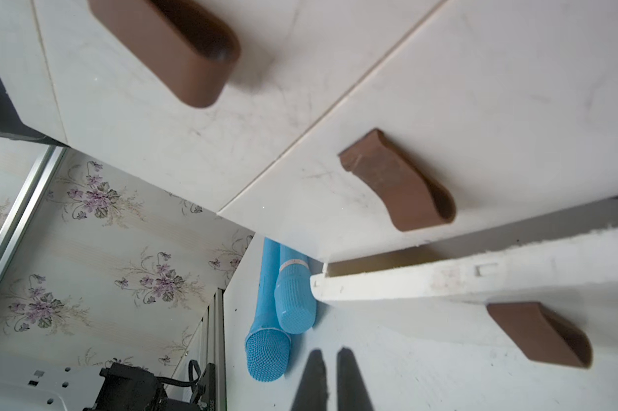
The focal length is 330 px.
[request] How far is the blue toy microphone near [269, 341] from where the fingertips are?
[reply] approximately 27.3 centimetres
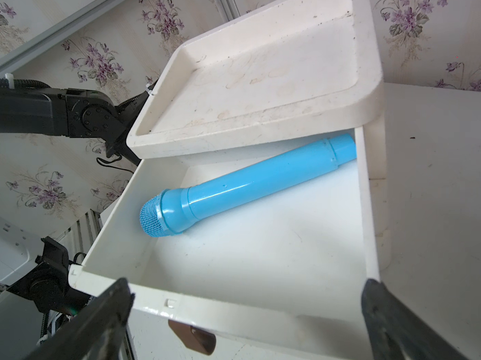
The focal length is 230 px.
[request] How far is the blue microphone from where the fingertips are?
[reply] approximately 16.2 centimetres
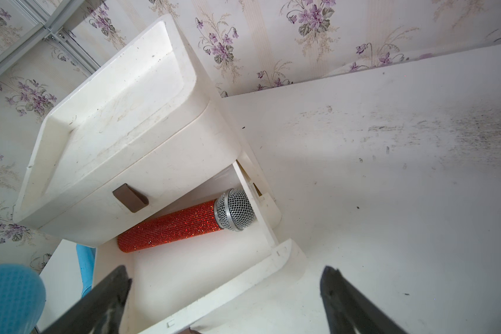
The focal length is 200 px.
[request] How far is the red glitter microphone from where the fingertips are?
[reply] approximately 14.3 centimetres
